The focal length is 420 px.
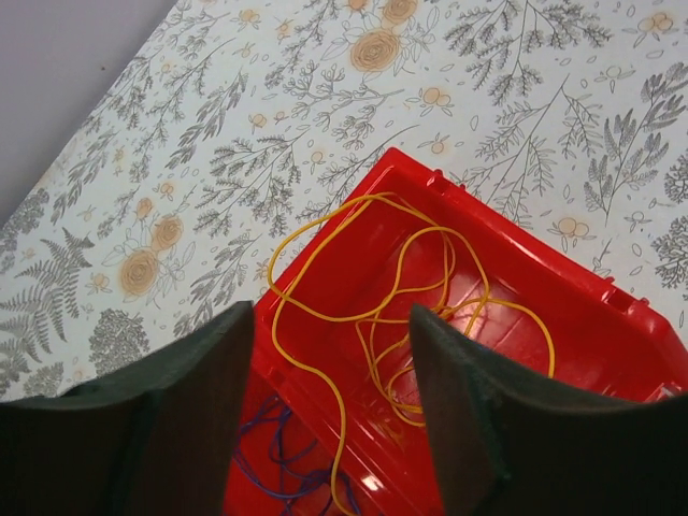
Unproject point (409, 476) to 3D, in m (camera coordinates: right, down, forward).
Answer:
(0.031, 0.089, 0.174)

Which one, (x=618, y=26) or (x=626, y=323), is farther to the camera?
(x=618, y=26)

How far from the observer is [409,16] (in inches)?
12.79

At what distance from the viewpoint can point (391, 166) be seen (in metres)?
0.210

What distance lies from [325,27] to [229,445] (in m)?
0.342

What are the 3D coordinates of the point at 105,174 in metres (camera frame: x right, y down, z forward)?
(-0.216, -0.082, 0.393)

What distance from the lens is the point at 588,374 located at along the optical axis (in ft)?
0.734

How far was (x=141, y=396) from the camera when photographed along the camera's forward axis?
0.067 m

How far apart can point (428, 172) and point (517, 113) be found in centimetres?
11.8

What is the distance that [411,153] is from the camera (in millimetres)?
295

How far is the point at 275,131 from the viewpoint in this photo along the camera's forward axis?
339 mm

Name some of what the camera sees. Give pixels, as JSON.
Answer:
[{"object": "loose yellow strand", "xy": [399, 290]}, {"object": "purple strand", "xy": [282, 457]}]

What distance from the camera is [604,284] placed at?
167 millimetres

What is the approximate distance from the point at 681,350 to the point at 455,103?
0.660 ft

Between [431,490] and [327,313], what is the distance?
0.361 ft

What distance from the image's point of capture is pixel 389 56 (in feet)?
1.055

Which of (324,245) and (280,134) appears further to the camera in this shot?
(280,134)

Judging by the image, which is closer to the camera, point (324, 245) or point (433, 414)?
point (433, 414)
